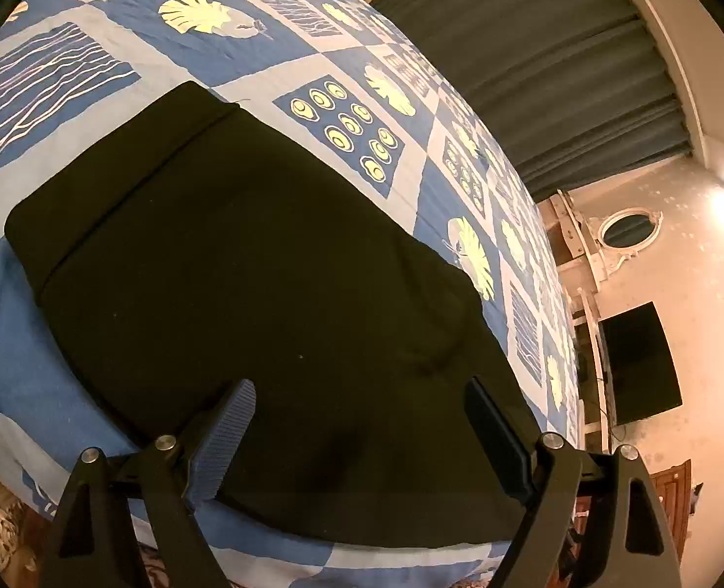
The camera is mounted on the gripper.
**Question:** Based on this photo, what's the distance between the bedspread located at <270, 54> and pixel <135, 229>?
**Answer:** about 0.280 meters

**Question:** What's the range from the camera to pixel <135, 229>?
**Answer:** about 0.101 meters

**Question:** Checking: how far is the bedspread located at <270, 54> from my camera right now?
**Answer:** about 0.245 meters

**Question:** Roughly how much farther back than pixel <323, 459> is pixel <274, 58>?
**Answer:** about 0.113 meters

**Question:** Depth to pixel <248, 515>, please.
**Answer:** about 0.101 meters

